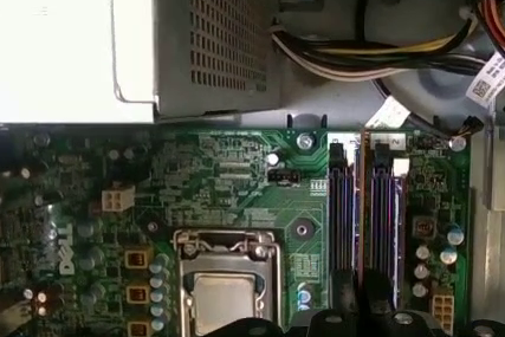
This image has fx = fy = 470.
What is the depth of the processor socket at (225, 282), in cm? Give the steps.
True size ~ 5.1 cm
Edges: (179, 286), (281, 278)
Size in the image = sqrt((281 - 179)**2 + (286 - 278)**2) = 102 px
Depth = focal length * true size / size in the image = 470 * 5.1 / 102 = 23.5 cm
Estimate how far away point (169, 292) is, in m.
0.23
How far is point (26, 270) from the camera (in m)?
0.24
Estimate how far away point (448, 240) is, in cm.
21.8
